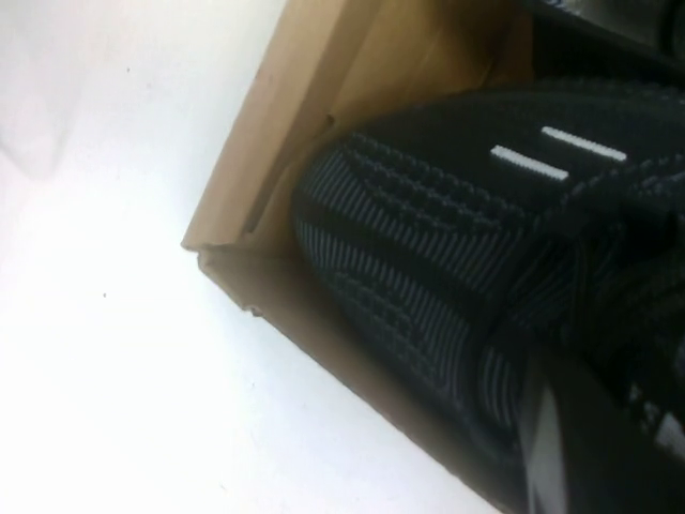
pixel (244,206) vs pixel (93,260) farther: pixel (93,260)
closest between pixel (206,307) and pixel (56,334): pixel (206,307)
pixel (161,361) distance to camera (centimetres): 42.5
